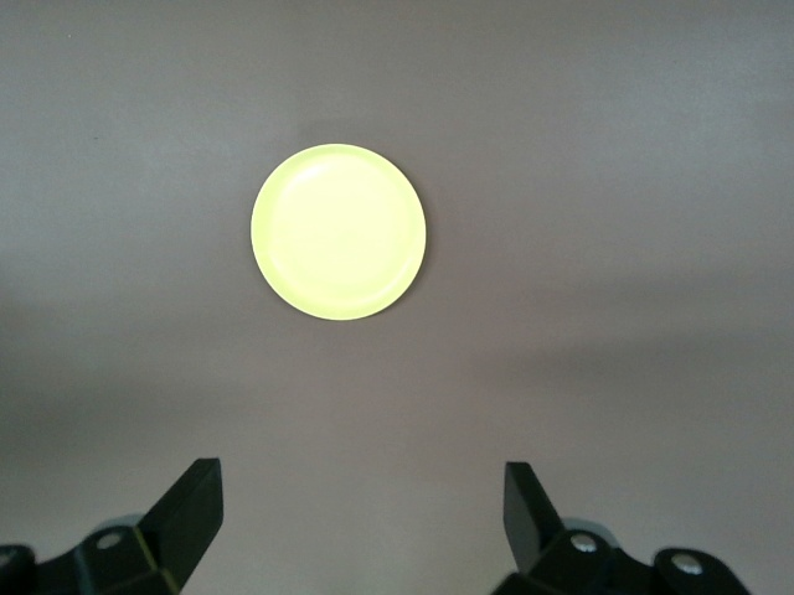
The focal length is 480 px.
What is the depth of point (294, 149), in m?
0.509
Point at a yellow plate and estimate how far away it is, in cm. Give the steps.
Pixel: (338, 220)
Edge pixels: (338, 144), (338, 319)
Apparent size = 319 − 144 = 175 px
True size ≈ 18.6 cm
Depth = focal length × true size / apparent size = 480 × 18.6 / 175 = 51.0 cm
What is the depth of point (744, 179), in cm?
49.6
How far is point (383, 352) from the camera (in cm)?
55.1
